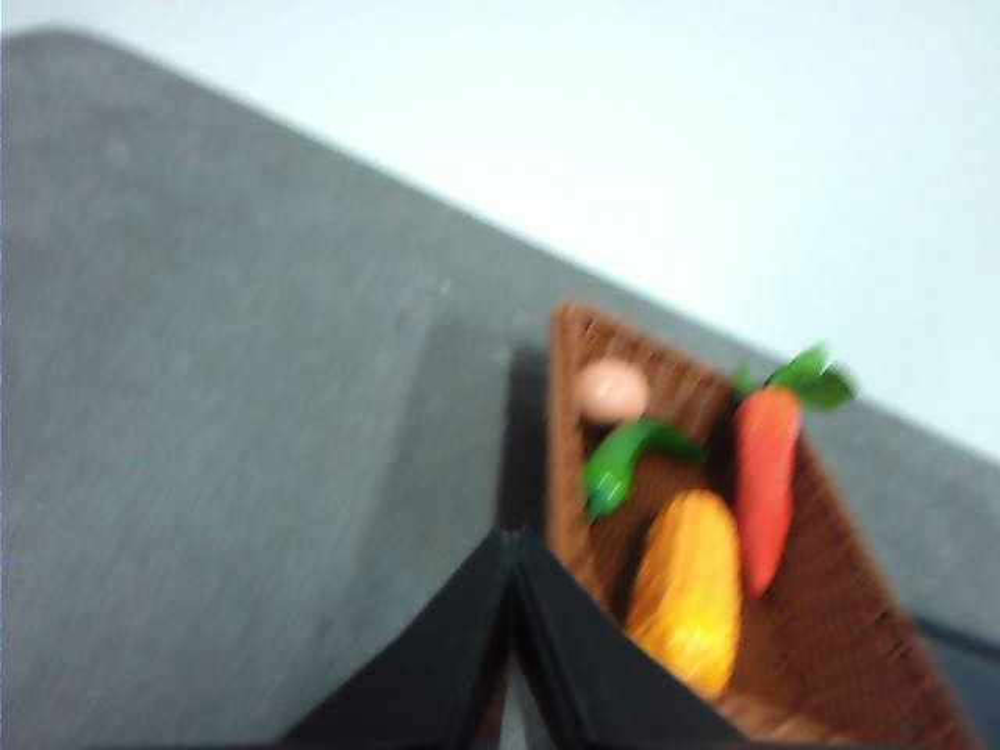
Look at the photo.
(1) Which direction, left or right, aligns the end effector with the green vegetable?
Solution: Pretty sure it's right.
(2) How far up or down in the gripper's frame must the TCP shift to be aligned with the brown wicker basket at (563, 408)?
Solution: Move the gripper 7.0 cm down.
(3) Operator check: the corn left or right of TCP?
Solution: right
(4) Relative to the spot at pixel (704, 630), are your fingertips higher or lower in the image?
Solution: In the image, the fingertips appear higher than the spot at pixel (704, 630).
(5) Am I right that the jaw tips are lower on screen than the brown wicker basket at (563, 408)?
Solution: Yes.
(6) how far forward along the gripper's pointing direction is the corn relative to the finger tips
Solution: Around 14.2 cm forward.
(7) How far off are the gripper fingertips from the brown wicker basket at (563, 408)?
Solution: approx 23.8 cm
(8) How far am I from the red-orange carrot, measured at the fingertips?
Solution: 35.9 cm.
